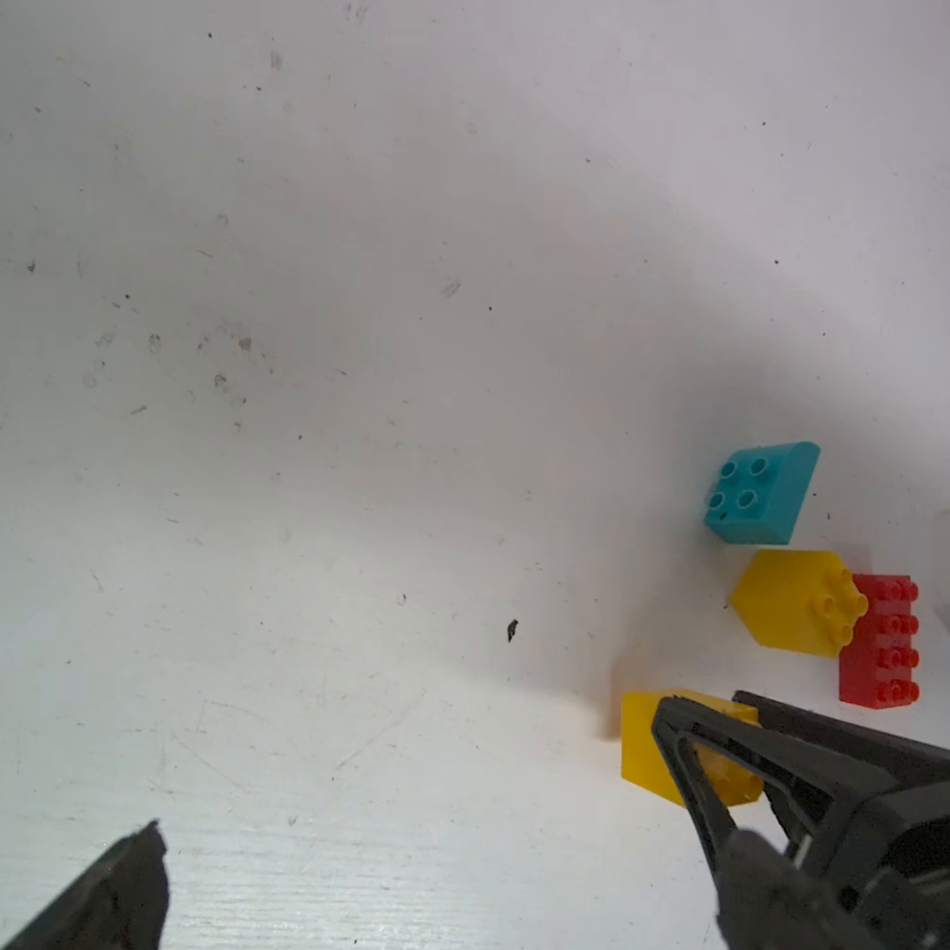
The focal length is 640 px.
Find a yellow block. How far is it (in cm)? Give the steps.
Location: (799, 604)
Edges: (789, 650), (808, 552)
Size in pixels = sqrt((808 - 789)**2 + (650 - 552)**2) = 100 px
True size ~ 4.4 cm
Depth = focal length * true size / size in pixels = 640 * 4.4 / 100 = 28.2 cm
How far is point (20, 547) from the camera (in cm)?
18.4
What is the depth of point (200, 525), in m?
0.206
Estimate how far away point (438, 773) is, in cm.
23.9
